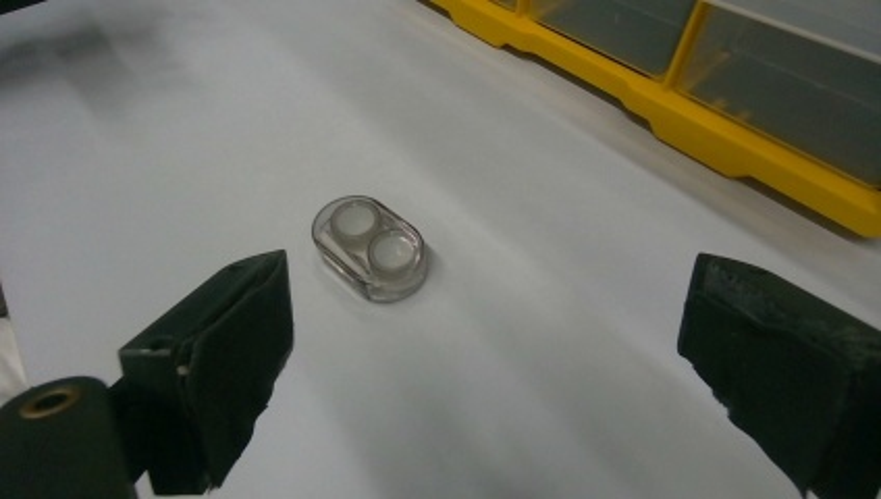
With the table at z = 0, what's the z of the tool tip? about 99 mm
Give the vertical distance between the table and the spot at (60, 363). about 0 mm
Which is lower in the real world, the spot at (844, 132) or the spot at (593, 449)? the spot at (593, 449)
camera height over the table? about 194 mm
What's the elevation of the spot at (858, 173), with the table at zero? about 34 mm
